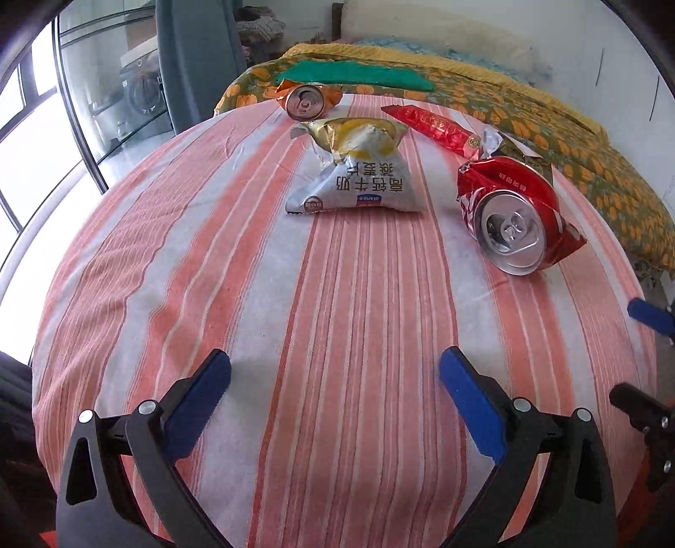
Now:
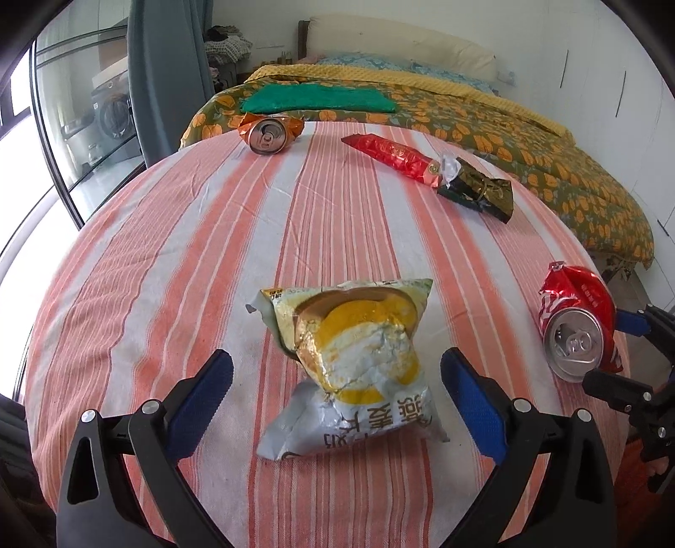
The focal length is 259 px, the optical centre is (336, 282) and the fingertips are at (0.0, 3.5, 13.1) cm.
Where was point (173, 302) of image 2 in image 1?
[199, 250]
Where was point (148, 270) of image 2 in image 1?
[176, 221]
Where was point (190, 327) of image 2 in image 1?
[215, 275]
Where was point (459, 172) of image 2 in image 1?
[500, 144]
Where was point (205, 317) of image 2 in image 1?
[233, 265]
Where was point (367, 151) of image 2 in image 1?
[407, 121]
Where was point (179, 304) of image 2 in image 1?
[205, 253]
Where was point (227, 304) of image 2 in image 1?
[257, 253]
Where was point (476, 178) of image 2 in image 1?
[517, 153]
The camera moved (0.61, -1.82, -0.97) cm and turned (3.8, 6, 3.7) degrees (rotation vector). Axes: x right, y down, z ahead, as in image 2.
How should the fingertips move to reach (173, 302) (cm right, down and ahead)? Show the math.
Same point in image 1: (199, 250)
Lens distortion: too large to triangulate
Depth ≈ 15.2 cm
Right of the camera ≈ -11.3 cm
Down from the camera ≈ 1.3 cm
From the fingertips = (right, down, depth) − fingertips = (-11.3, 1.3, 15.2) − (0.0, 3.5, 13.1) = (-11.3, -2.2, 2.1) cm
Between the fingers? no
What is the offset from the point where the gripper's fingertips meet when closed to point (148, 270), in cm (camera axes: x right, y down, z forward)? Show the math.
Same point in image 1: (176, 221)
Lens distortion: too large to triangulate
Depth ≈ 16.8 cm
Right of the camera ≈ -15.2 cm
Down from the camera ≈ -1.0 cm
From the fingertips = (right, down, depth) − fingertips = (-15.2, -1.0, 16.8) − (0.0, 3.5, 13.1) = (-15.2, -4.5, 3.7) cm
Between the fingers? no
